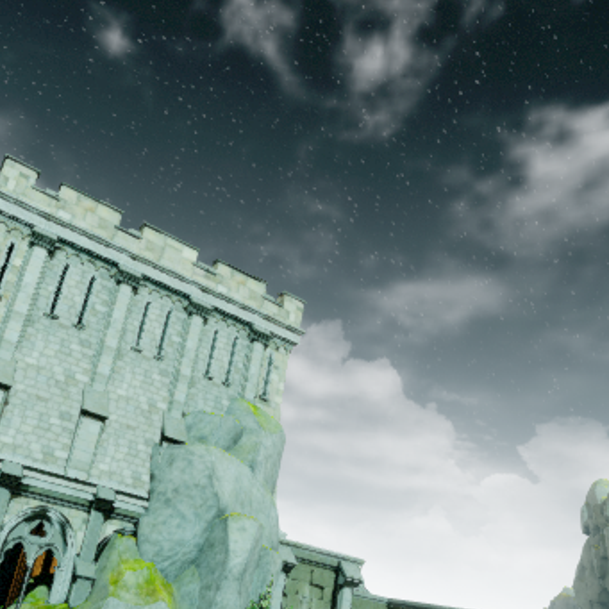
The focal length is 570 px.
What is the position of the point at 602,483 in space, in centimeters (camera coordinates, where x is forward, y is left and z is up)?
(6895, -3350, -2100)

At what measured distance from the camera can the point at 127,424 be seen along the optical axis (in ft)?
65.4

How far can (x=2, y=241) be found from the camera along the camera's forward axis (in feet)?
64.2

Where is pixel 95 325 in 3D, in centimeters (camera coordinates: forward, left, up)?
(2067, 793, -83)

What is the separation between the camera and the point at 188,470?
19.3m

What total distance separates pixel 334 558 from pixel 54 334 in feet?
47.3

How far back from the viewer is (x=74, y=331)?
65.8ft

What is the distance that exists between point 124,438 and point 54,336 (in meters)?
4.45

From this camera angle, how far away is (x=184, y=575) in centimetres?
1788

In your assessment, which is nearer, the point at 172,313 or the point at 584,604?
the point at 172,313

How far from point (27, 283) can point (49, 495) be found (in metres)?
7.51

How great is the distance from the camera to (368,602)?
24.0m

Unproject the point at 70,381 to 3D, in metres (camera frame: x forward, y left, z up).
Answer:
(19.21, 8.40, -2.74)

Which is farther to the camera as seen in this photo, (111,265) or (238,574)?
(111,265)

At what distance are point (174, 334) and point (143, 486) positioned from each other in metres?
6.28

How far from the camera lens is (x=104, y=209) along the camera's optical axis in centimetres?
2234

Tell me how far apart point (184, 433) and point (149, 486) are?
2425 millimetres

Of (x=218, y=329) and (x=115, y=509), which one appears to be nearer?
(x=115, y=509)

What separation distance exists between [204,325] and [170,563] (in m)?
9.75

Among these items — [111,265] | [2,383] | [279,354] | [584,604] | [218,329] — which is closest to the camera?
[2,383]

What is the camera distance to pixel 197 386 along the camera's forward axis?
73.9 ft

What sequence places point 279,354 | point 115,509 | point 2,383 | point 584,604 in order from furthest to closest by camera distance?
point 584,604
point 279,354
point 115,509
point 2,383

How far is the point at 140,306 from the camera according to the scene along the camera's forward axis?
22125 millimetres
